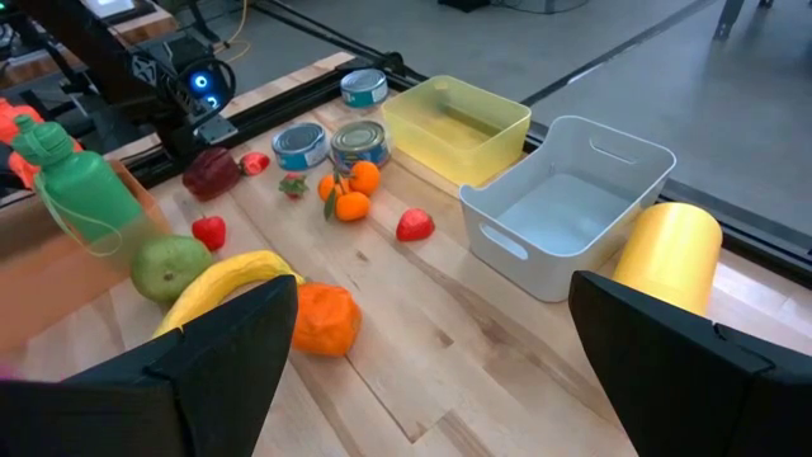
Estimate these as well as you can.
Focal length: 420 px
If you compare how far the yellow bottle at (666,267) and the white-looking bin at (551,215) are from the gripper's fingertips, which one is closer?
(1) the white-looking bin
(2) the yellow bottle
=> 2
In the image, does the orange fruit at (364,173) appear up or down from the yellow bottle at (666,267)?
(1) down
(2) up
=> 2
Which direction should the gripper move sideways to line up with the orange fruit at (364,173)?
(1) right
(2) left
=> 2
